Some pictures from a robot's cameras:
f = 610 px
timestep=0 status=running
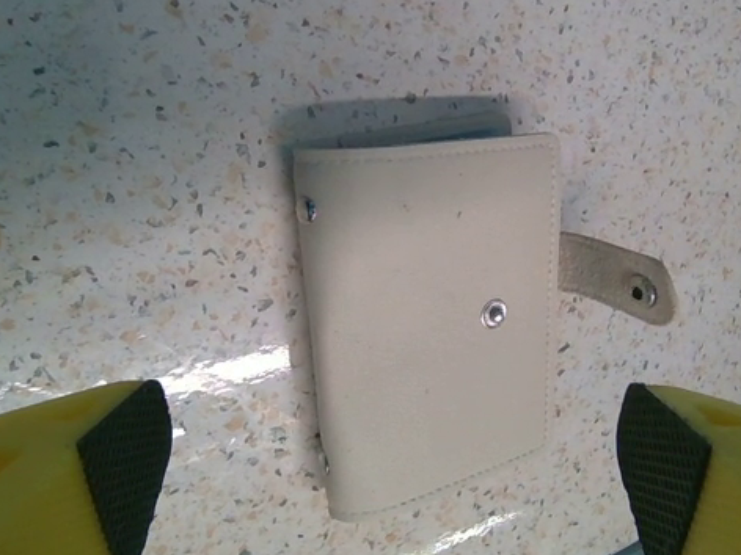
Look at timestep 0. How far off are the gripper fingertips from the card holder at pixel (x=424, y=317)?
Around 7.5 centimeters.
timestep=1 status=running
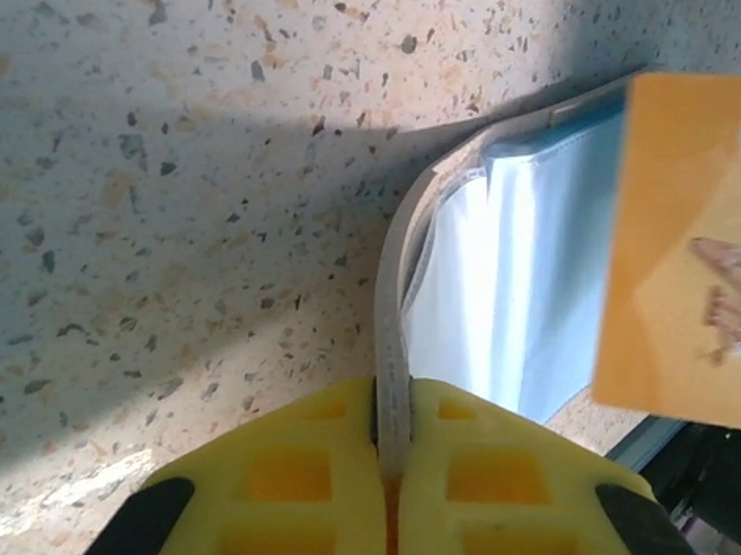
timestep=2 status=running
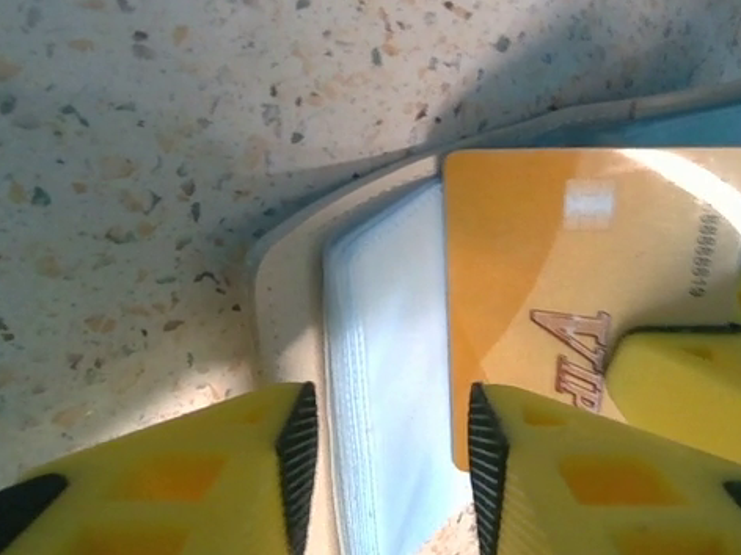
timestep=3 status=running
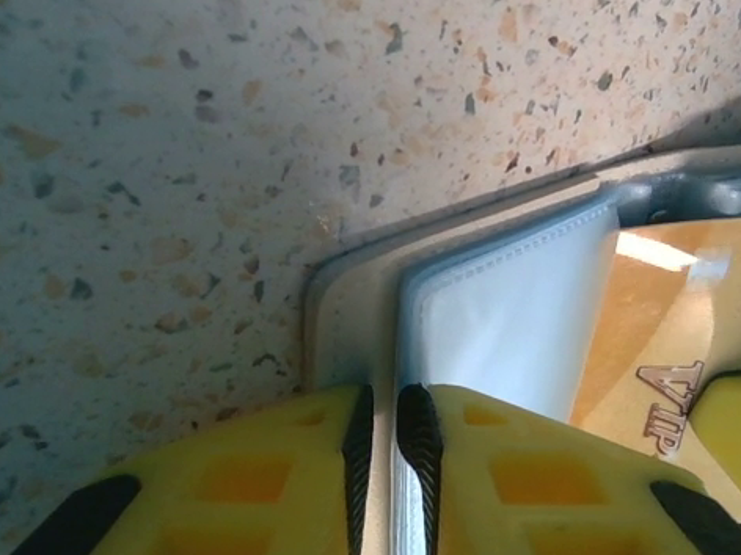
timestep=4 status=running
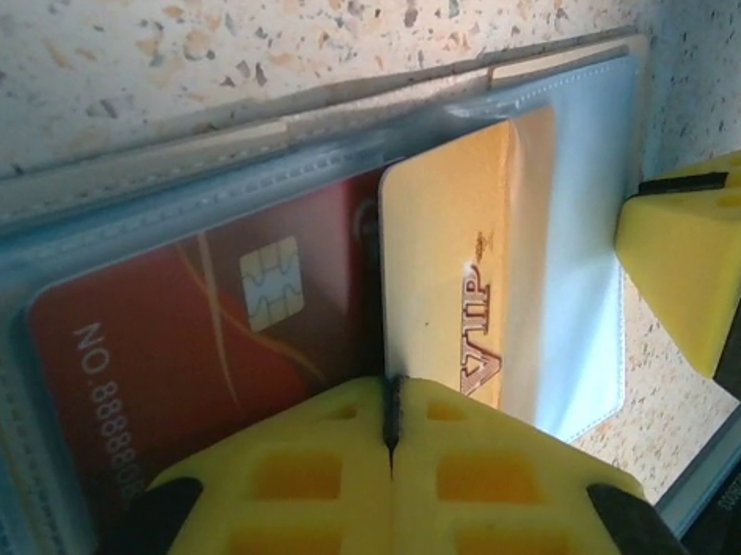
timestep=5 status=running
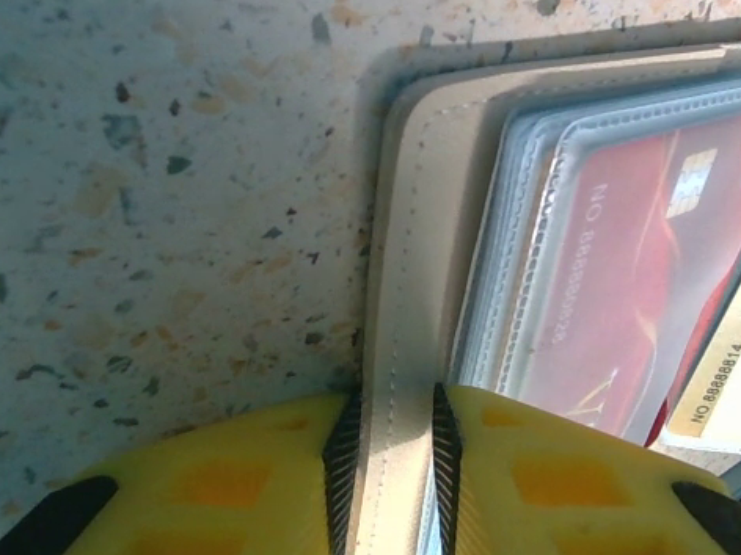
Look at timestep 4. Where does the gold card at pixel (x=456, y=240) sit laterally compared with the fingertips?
Right 1.0 centimeters.
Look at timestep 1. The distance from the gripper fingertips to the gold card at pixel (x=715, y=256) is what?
Around 8.2 centimeters.
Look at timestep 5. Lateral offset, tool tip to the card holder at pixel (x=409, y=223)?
Right 0.2 centimeters.
